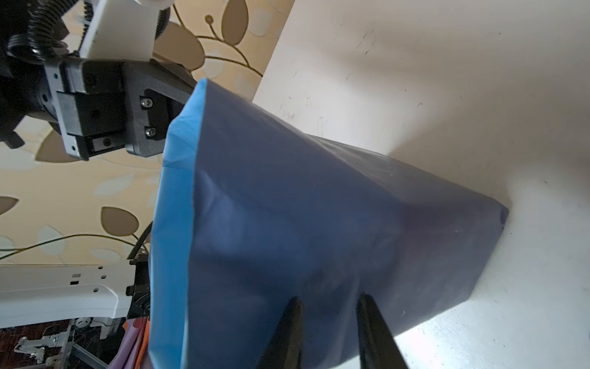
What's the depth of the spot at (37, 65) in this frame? around 230 mm
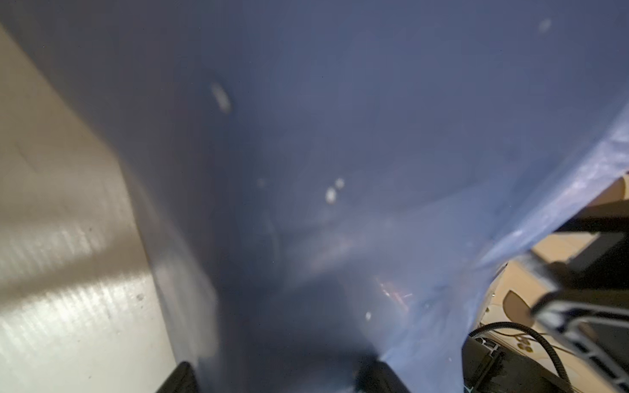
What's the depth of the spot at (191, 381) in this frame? around 81 mm
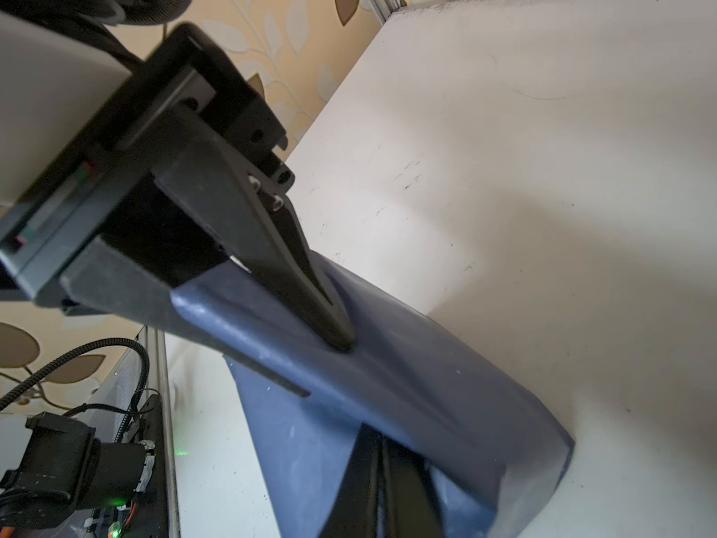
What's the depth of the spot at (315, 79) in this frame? around 621 mm
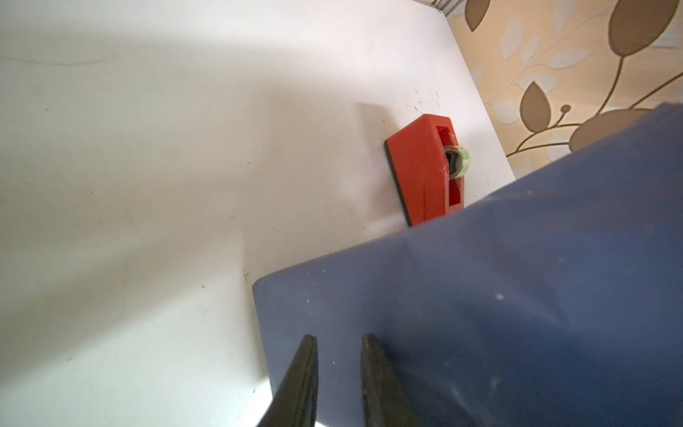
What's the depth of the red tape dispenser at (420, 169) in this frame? around 279 mm
